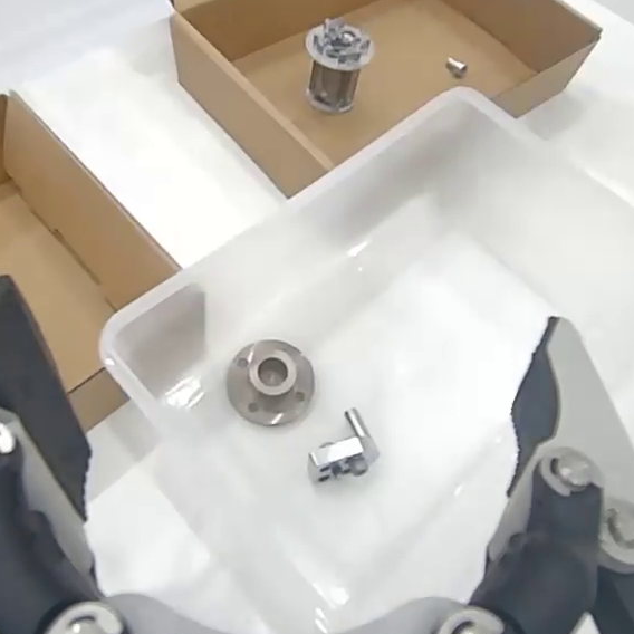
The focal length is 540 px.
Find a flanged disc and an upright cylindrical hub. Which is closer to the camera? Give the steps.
Flanged disc: at (274, 382), depth ≈ 33.8 cm
Upright cylindrical hub: at (336, 67), depth ≈ 41.9 cm
Compare the depths: 33.8 < 41.9
Answer: flanged disc
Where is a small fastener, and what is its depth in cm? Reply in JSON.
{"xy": [457, 65], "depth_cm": 50.3}
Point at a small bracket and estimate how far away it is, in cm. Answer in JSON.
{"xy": [345, 455], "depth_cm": 31.4}
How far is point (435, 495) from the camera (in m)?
0.32
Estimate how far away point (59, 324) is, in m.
0.36
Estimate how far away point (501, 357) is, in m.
0.37
